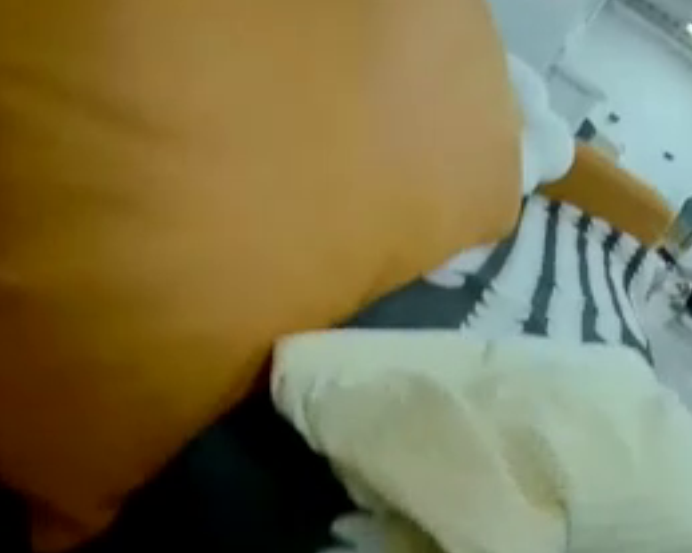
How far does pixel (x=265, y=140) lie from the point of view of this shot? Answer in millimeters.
202
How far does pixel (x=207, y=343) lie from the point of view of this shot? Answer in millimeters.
180
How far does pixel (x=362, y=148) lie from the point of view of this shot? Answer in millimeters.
246
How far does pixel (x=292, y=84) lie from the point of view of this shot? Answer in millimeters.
211
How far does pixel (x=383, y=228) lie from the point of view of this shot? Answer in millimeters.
262
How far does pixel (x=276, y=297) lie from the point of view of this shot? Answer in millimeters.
203
